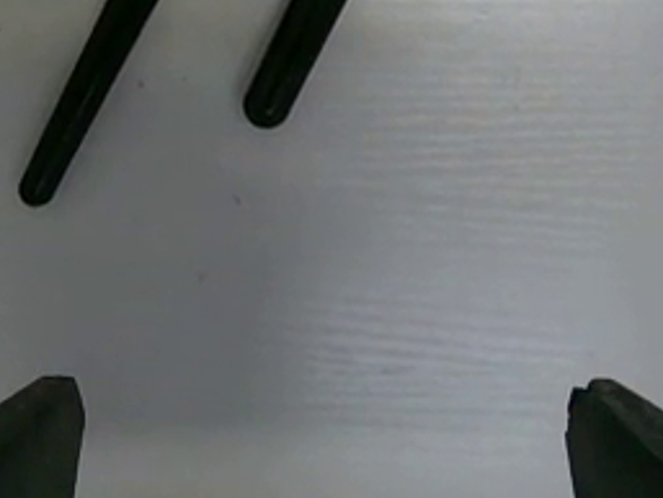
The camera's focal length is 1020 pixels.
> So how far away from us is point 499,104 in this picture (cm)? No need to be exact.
24
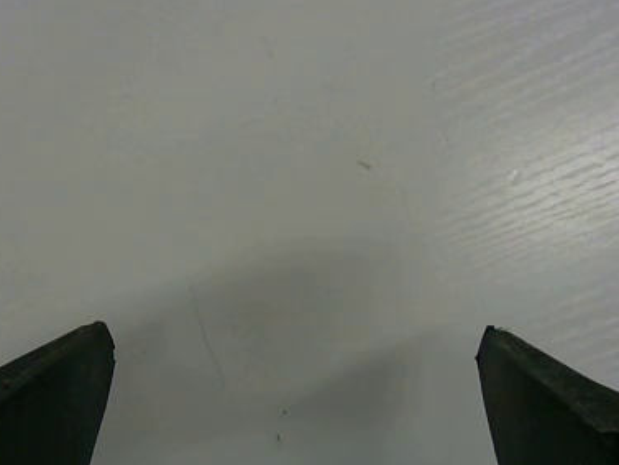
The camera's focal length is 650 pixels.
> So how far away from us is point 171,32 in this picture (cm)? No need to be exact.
22
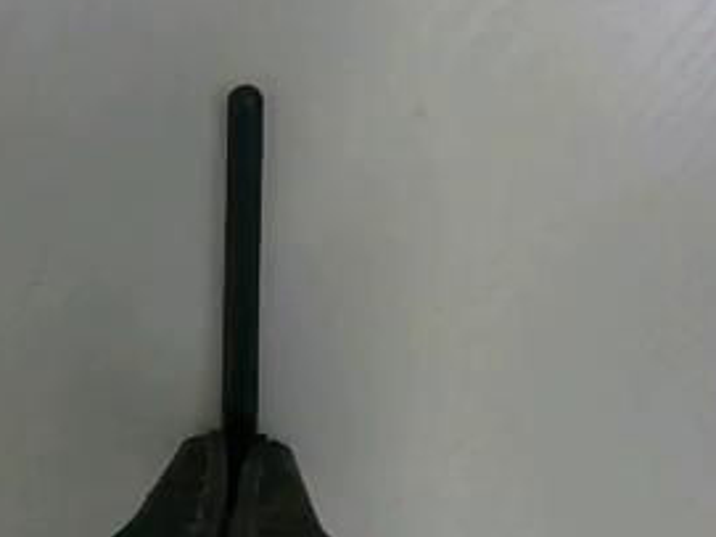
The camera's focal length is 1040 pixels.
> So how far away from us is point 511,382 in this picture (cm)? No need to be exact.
15
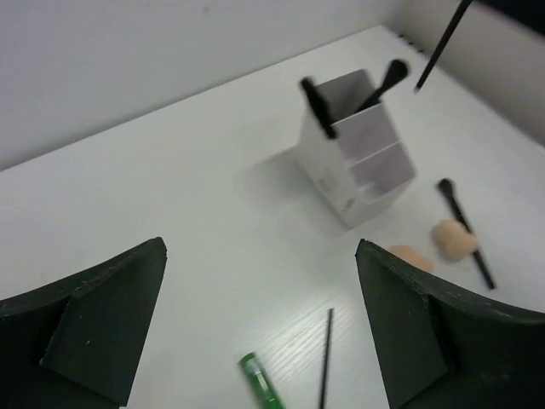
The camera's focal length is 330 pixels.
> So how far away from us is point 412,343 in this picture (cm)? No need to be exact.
9
